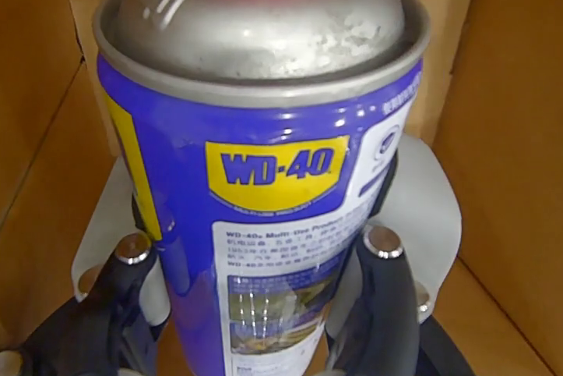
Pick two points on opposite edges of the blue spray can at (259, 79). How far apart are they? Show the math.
Physical span ≈ 5.7 cm
Opposite edges: (99, 79), (420, 79)
Apparent span = 420 - 99 = 321 px
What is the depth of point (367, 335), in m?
0.069
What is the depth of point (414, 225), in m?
0.089
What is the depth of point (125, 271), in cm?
8.5
